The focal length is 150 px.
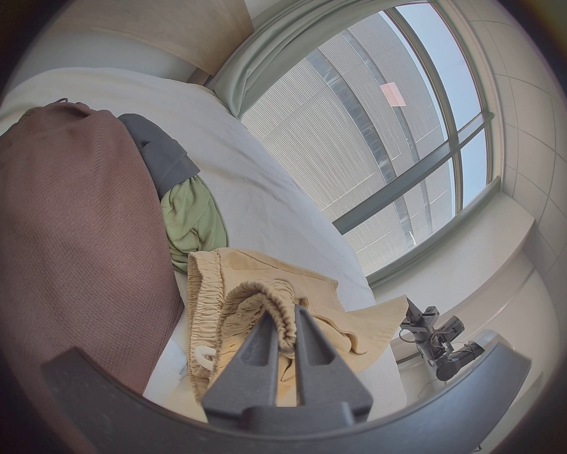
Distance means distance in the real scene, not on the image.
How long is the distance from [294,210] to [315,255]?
0.197m

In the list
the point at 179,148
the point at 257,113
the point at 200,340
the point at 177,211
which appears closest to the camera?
the point at 200,340

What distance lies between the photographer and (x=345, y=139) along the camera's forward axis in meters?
1.000

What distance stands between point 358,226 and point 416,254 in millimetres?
886

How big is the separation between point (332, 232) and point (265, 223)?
77.1 centimetres

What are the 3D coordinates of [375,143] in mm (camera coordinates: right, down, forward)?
(732, -676, 1010)

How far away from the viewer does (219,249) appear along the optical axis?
0.173m

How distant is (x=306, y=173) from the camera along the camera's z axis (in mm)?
1170

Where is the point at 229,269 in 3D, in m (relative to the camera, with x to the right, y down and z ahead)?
(-0.064, 0.049, 0.170)

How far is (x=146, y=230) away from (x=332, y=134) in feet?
3.997

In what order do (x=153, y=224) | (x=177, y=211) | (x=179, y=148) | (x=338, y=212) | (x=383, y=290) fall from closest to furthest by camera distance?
1. (x=153, y=224)
2. (x=177, y=211)
3. (x=179, y=148)
4. (x=338, y=212)
5. (x=383, y=290)

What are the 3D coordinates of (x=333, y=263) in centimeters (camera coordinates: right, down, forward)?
(22.4, 15.9, 65.8)

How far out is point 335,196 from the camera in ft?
4.175

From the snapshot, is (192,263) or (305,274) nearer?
(192,263)

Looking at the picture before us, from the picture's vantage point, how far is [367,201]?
4.074 ft

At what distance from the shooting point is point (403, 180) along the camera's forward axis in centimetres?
108.4

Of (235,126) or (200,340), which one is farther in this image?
(235,126)

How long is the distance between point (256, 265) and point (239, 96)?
96.8 cm

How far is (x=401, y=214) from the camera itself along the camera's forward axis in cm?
133.3

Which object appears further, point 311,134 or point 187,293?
point 311,134

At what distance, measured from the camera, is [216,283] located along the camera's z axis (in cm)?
13.7

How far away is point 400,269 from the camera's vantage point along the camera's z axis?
4.998 ft

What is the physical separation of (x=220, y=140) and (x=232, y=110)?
21.63 inches
